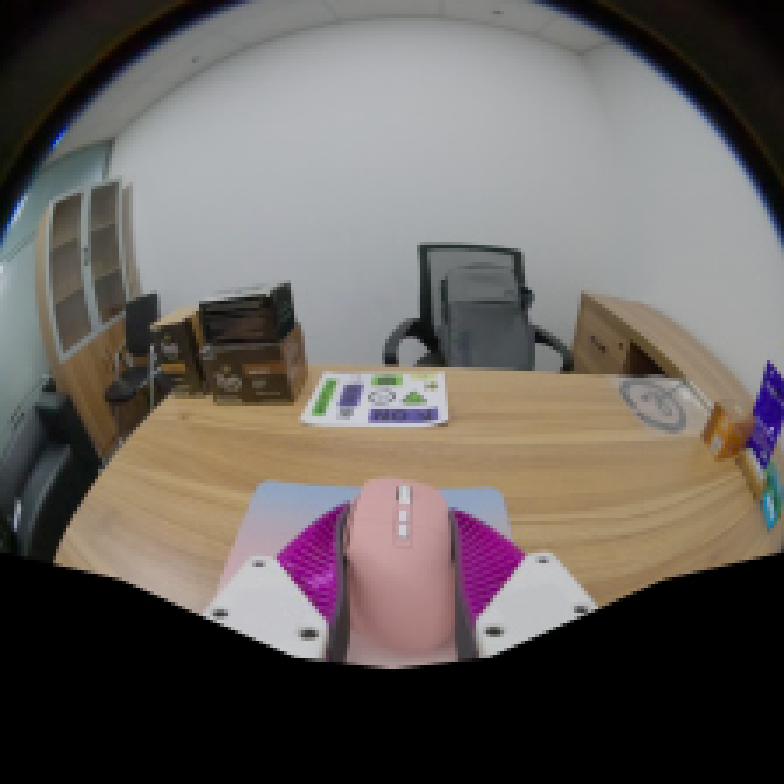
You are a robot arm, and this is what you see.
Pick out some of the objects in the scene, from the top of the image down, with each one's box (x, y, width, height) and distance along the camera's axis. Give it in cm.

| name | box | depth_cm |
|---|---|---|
| black office chair | [382, 245, 192, 126] | 100.3 |
| gray backpack | [438, 266, 98, 105] | 99.6 |
| black box | [200, 284, 94, 59] | 39.0 |
| brown cardboard box | [150, 308, 56, 88] | 42.5 |
| brown cardboard box | [200, 326, 108, 76] | 42.9 |
| white sticker sheet | [301, 371, 147, 56] | 45.7 |

